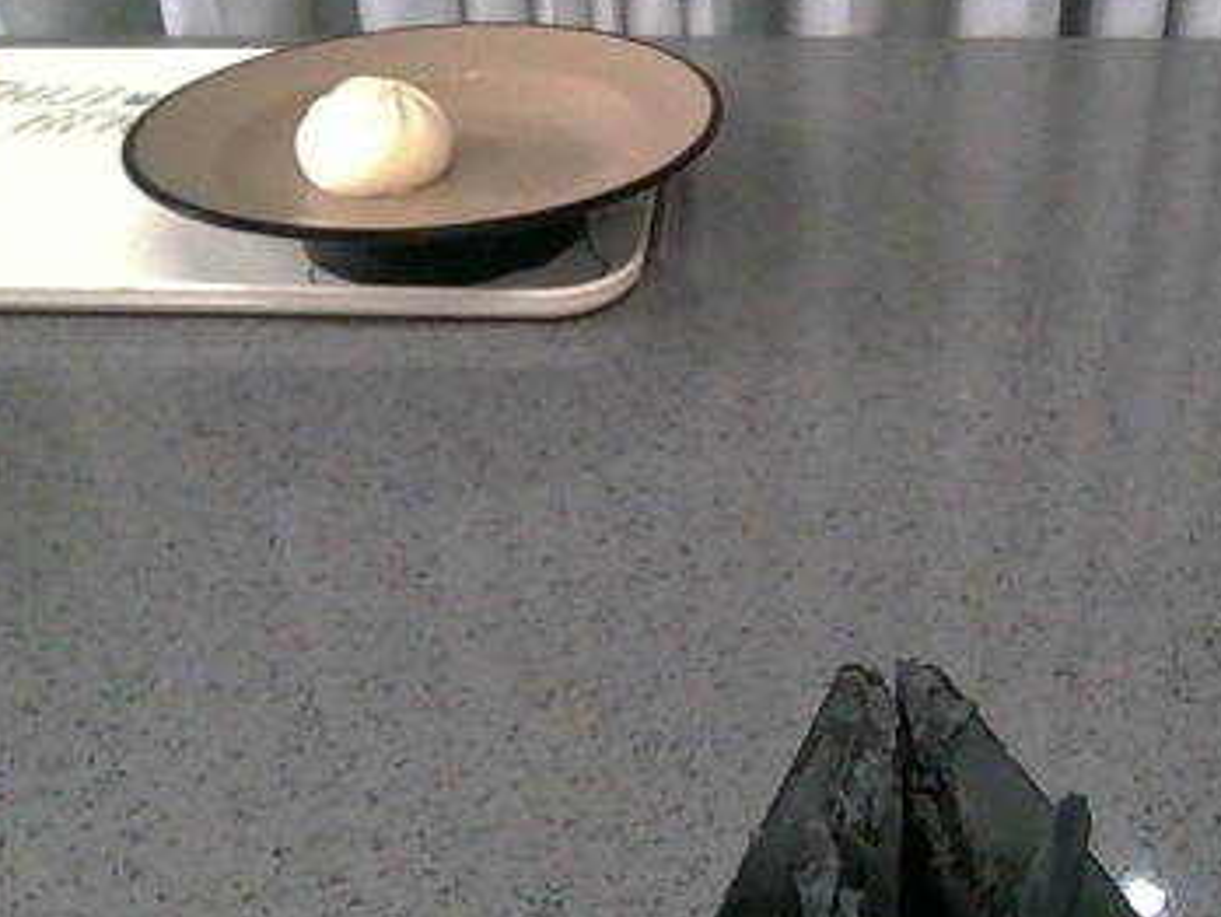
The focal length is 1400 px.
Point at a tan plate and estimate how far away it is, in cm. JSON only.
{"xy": [568, 117], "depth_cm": 59.6}
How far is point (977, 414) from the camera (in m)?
0.446
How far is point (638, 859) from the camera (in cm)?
29.0
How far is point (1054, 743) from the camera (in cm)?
31.9
